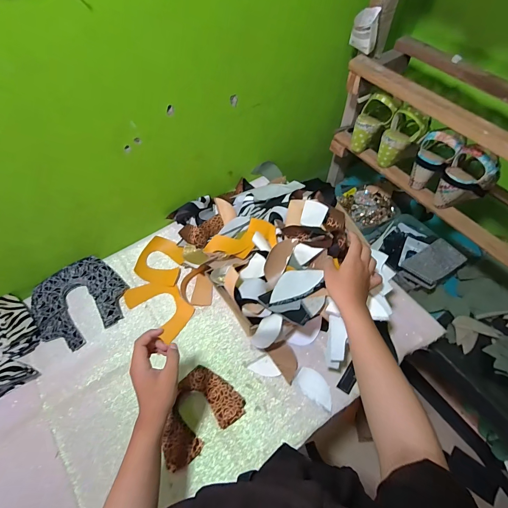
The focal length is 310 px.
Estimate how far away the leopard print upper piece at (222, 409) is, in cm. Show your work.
Opposite edges: (165, 467), (243, 398)
Physical size ≈ 20.2 cm
Size in the image = √((243 − 165)² + (467 − 398)²) = 104 px
Distance from the camera = focal length × physical size ÷ size in the image = 310 × 20.2 ÷ 104 = 60.2 cm
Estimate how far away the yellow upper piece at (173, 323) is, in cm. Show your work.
Opposite edges: (127, 289), (176, 336)
Physical size ≈ 16.1 cm
Size in the image = √((176 − 127)² + (336 − 289)²) = 68 px
Distance from the camera = focal length × physical size ÷ size in the image = 310 × 16.1 ÷ 68 = 73.4 cm
